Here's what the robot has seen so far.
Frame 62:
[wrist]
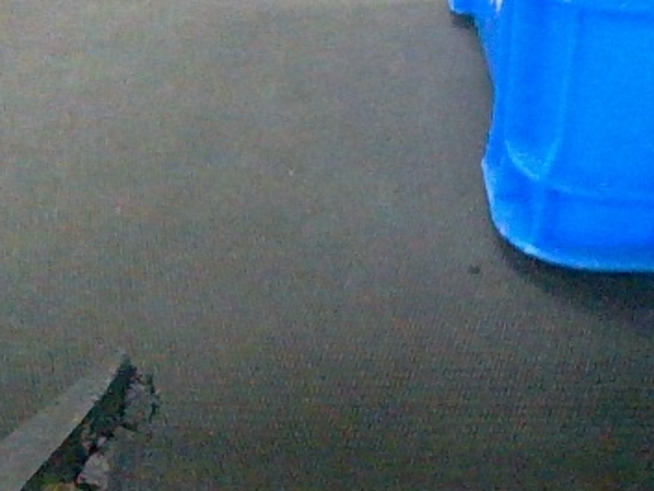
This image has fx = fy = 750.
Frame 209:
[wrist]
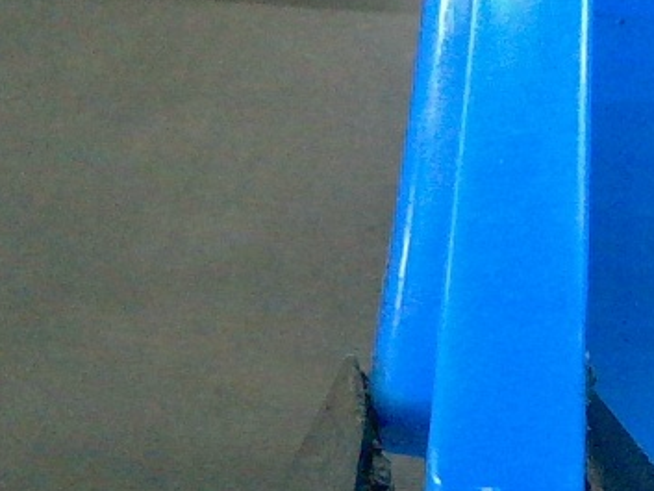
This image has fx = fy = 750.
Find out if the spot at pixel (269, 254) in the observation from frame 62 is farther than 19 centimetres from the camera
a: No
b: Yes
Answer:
b
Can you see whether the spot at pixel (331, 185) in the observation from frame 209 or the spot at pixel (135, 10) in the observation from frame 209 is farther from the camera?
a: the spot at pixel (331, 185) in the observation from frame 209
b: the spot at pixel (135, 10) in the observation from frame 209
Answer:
b
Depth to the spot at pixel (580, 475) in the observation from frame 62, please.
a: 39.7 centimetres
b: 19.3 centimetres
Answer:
b
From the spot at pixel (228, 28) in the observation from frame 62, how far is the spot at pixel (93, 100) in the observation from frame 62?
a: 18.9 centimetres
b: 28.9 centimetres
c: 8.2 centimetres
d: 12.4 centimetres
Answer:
d
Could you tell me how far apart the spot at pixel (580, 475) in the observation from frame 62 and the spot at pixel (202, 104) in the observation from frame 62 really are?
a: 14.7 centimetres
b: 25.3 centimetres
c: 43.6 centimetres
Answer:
b
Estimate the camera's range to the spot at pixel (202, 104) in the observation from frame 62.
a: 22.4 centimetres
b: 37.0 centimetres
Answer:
b
